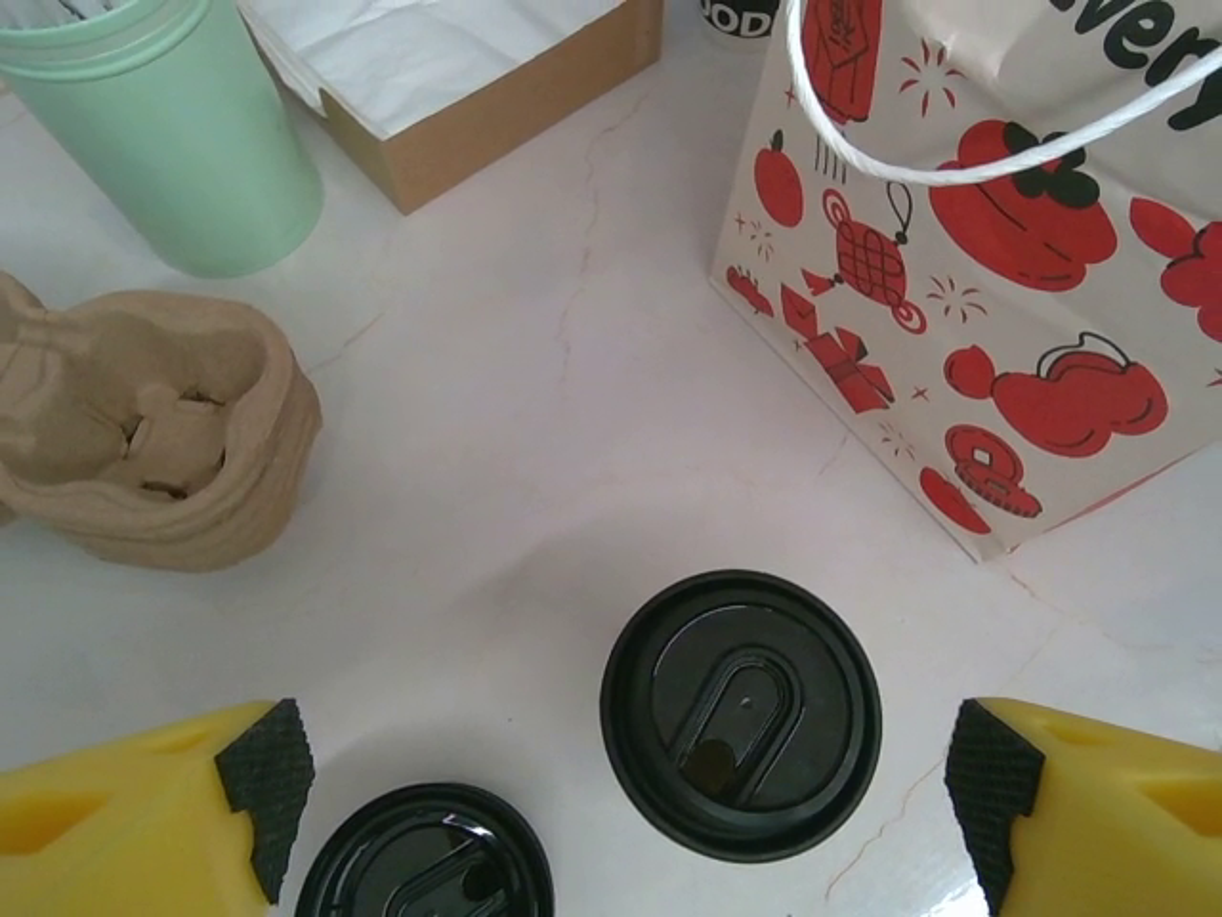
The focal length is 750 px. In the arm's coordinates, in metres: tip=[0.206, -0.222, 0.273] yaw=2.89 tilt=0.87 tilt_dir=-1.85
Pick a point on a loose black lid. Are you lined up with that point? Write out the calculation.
Loose black lid: pixel (424, 862)
Where the gripper would land if lowered straight down: (610, 772)
Error right in the image ≈ -0.068 m
Error up in the image ≈ -0.029 m
Image right, in the arm's axes = (cos(yaw), sin(yaw)) = (cos(2.89), sin(2.89)) = (-0.969, 0.249)
Image up, in the arm's axes = (-sin(yaw), cos(yaw)) = (-0.249, -0.969)
Move = error right × image right + error up × image up = -0.068 × (-0.969, 0.249) + (-0.029) × (-0.249, -0.969) = (0.073, 0.011) m
Goal = tip + move = (0.206, -0.222) + (0.073, 0.011) = (0.279, -0.211) m
Length of the move = √(0.073² + 0.011²) = 0.074 m
Lined up (within 0.02 m)? 0.074 ≥ 0.02, so no
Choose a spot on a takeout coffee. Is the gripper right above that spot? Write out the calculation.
Takeout coffee: pixel (741, 711)
Where the gripper would land if lowered straight down: (610, 772)
Error right in the image ≈ 0.040 m
Error up in the image ≈ 0.017 m
Image right, in the arm's axes = (cos(yaw), sin(yaw)) = (cos(2.89), sin(2.89)) = (-0.969, 0.249)
Image up, in the arm's axes = (-sin(yaw), cos(yaw)) = (-0.249, -0.969)
Move = error right × image right + error up × image up = 0.040 × (-0.969, 0.249) + 0.017 × (-0.249, -0.969) = (-0.043, -0.007) m
Goal = tip + move = (0.206, -0.222) + (-0.043, -0.007) = (0.163, -0.229) m
Length of the move = √((-0.043)² + (-0.007)²) = 0.044 m
Lined up (within 0.02 m)? 0.044 ≥ 0.02, so no
